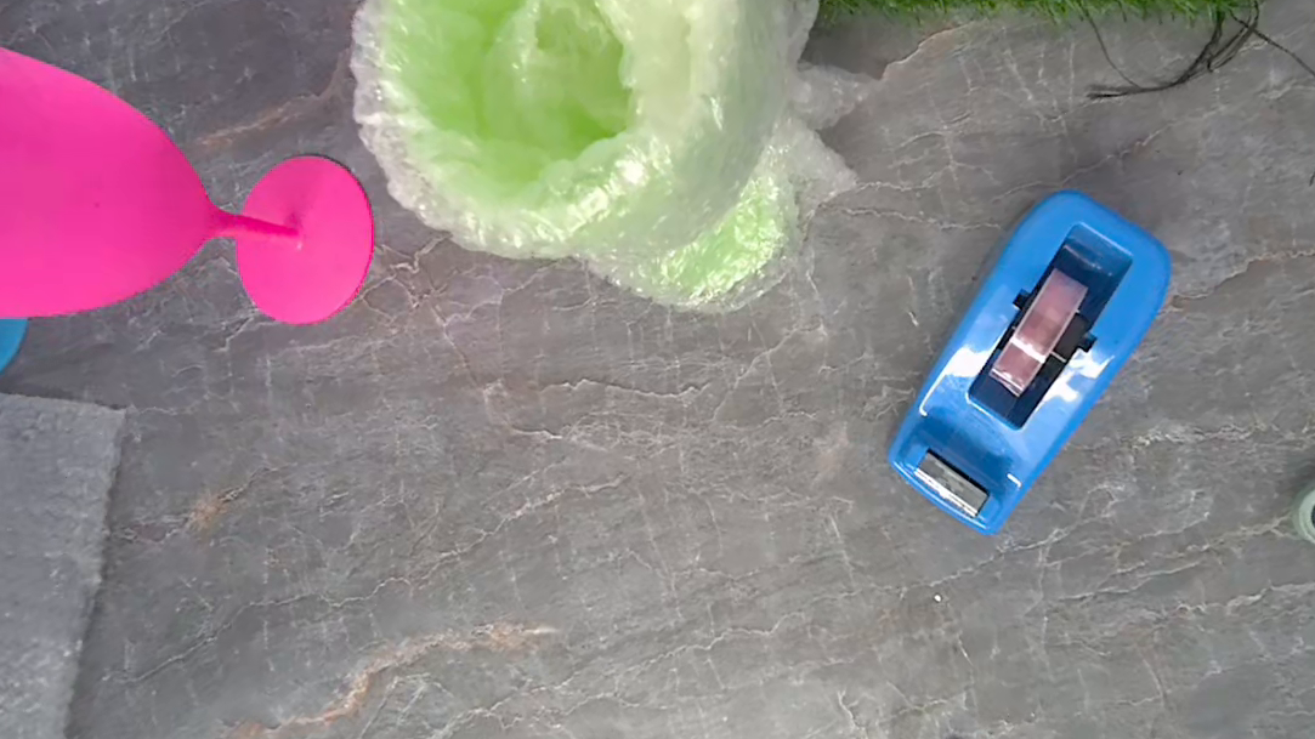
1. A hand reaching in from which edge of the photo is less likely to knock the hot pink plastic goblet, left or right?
right
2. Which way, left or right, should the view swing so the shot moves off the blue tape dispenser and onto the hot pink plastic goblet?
left
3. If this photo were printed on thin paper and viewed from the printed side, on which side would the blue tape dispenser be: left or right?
right
